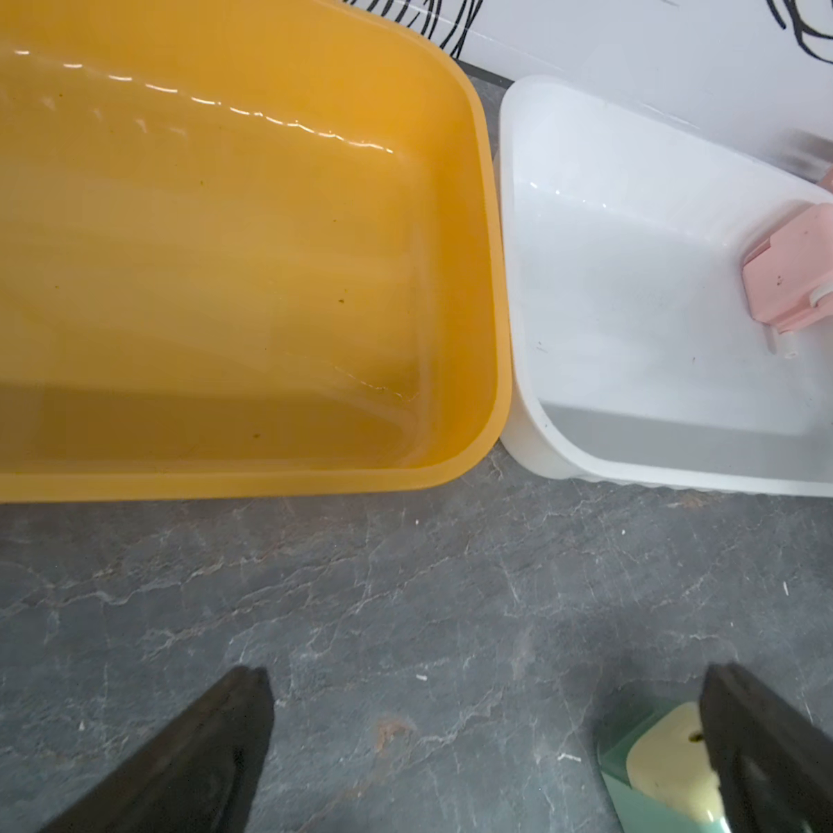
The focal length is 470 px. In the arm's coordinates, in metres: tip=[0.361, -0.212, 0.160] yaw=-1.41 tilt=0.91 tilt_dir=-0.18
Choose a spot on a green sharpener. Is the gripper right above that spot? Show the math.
Green sharpener: pixel (659, 770)
Spot straight below the gripper: (358, 642)
Gap right in the image ≈ 0.129 m
Gap up in the image ≈ -0.050 m
Image right, in the arm's axes = (cos(yaw), sin(yaw)) = (cos(-1.41), sin(-1.41)) = (0.160, -0.987)
Image up, in the arm's axes = (-sin(yaw), cos(yaw)) = (0.987, 0.160)
Move = gap right × image right + gap up × image up = 0.129 × (0.160, -0.987) + (-0.050) × (0.987, 0.160) = (-0.029, -0.135) m
New position = tip + move = (0.361, -0.212) + (-0.029, -0.135) = (0.332, -0.347) m
Distance to move = √((-0.029)² + (-0.135)²) = 0.138 m
Lined up (within 0.02 m)? 0.138 ≥ 0.02, so no
